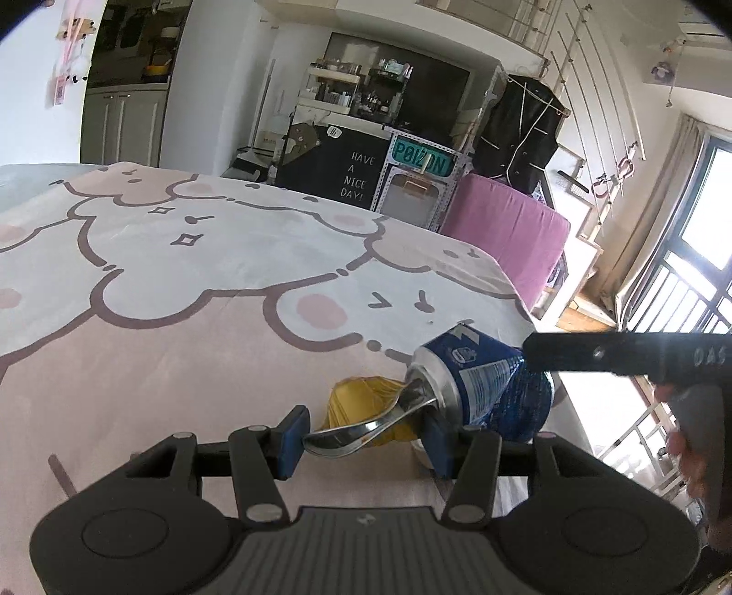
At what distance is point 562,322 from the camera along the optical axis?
2.267 metres

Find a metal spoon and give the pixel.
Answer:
[366,428]

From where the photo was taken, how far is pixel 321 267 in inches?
13.54

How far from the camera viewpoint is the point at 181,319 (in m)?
0.227

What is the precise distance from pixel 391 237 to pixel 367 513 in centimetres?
44.4

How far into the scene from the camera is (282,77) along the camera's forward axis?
1756 mm

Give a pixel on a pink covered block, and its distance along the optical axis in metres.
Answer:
(508, 228), 1.720 metres

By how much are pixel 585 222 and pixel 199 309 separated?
2333 mm

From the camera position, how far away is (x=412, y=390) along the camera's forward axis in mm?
149

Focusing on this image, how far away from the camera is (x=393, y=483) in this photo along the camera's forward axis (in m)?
0.177

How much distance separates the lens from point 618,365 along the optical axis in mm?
120

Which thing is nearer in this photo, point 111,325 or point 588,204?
point 111,325

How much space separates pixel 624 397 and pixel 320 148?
8.411 ft

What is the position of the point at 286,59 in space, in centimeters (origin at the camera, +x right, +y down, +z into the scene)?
(-53.2, -183.3, 168.1)

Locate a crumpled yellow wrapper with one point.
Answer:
(361,398)

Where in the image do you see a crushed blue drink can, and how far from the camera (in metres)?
(484, 384), 0.157 metres

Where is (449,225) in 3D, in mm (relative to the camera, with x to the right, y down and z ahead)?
(459, -603, 1784)

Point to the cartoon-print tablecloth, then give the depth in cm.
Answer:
[182,284], 25.9 cm

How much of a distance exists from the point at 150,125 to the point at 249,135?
2.361 feet

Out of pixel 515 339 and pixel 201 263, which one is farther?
pixel 515 339

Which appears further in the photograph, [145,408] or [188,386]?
[188,386]

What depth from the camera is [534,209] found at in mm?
1663
